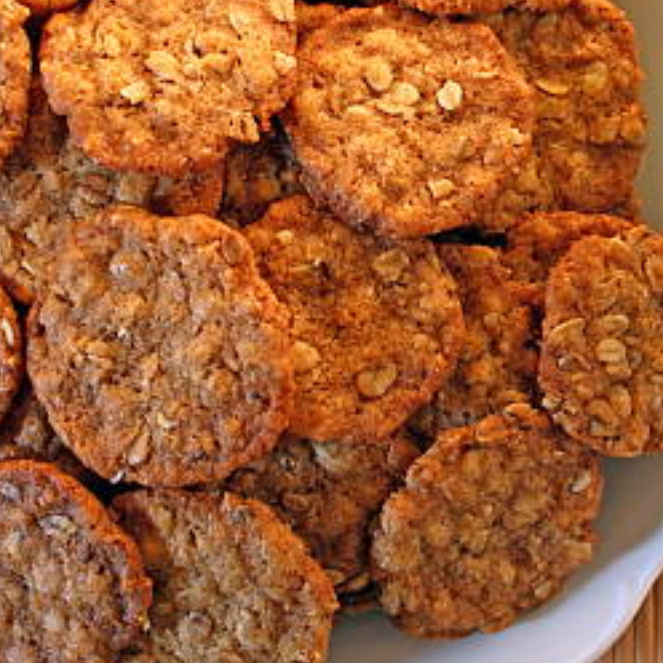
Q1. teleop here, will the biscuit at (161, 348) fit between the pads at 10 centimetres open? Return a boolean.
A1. True

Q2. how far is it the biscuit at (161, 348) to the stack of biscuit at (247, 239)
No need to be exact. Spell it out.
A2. Three centimetres.

